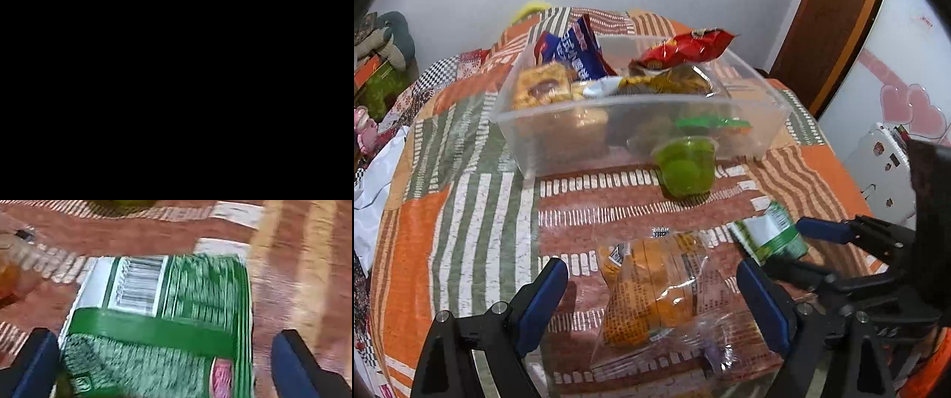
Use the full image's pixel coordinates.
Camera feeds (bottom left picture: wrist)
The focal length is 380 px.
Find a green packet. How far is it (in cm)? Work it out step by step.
Position in the image: (168, 328)
Edge pixels: (64, 325), (251, 345)
Span in the image = sqrt((251 - 64)**2 + (345 - 325)**2) = 188 px
Actual span ~ 6.0 cm
Depth = focal length * actual span / span in the image = 380 * 6.0 / 188 = 12.1 cm
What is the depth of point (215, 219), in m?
0.158
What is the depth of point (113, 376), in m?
0.110
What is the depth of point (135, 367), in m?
0.110
